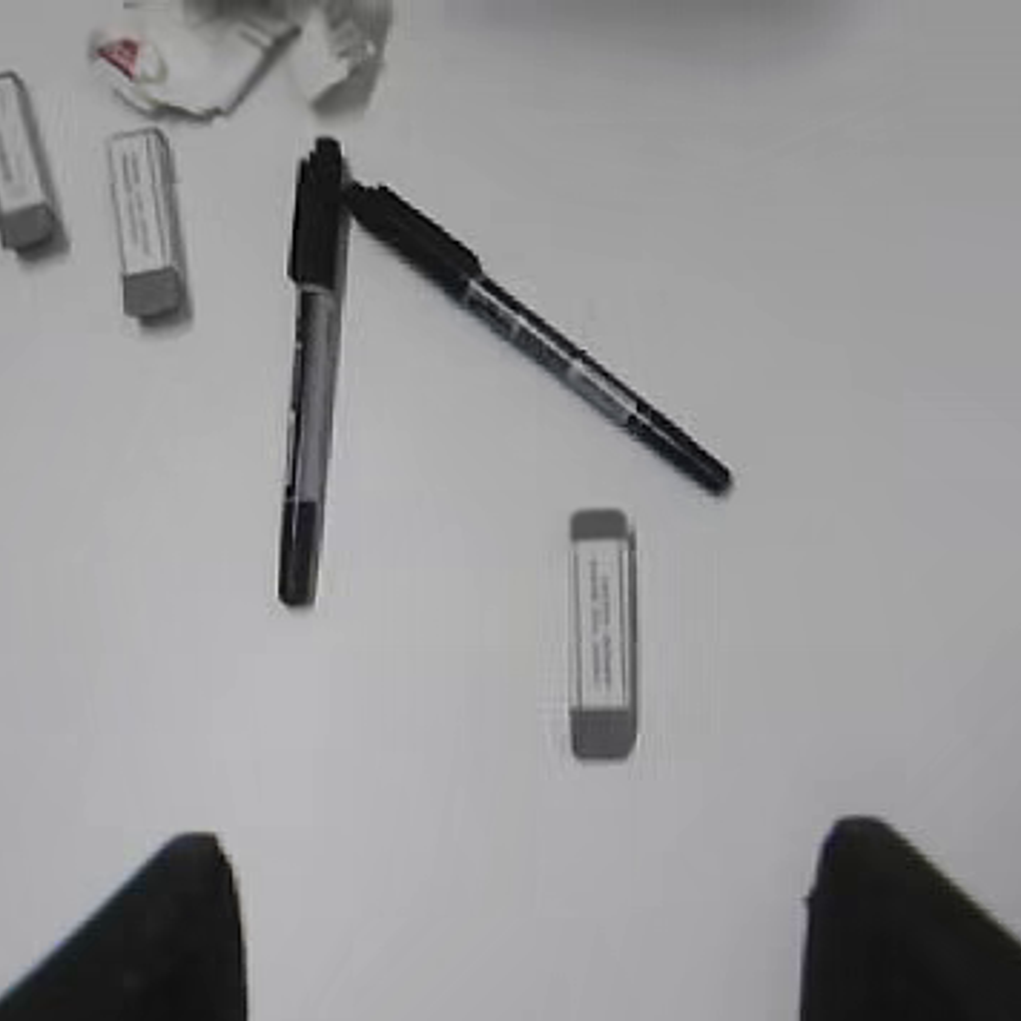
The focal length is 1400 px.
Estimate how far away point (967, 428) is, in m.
0.386
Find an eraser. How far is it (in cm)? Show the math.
Pixel: (603, 632)
Edges: (603, 509), (603, 761)
Span in pixels = 761 - 509 = 252 px
Real span: about 6.7 cm
Distance from the camera = focal length * real span / span in pixels = 1400 * 6.7 / 252 = 37.2 cm
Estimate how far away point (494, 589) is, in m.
0.382
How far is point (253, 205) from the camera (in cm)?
41.9
